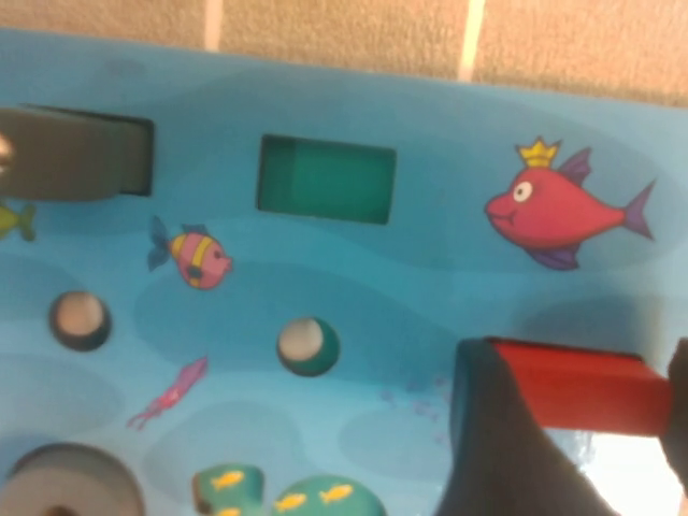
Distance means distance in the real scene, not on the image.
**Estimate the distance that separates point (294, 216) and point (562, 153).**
About 0.052 metres.

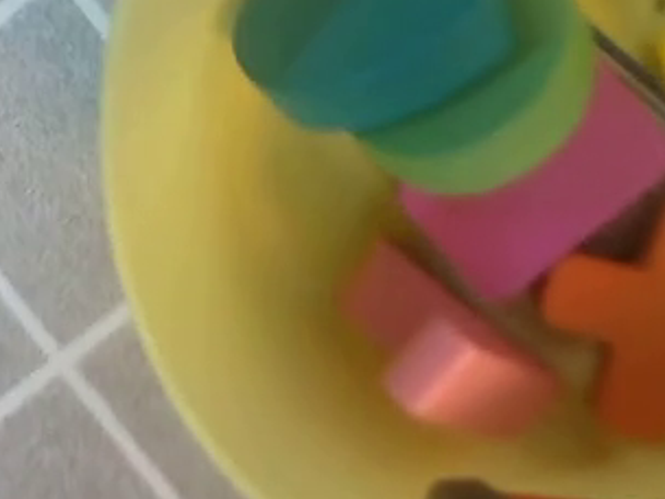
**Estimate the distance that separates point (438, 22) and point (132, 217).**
About 0.046 metres.

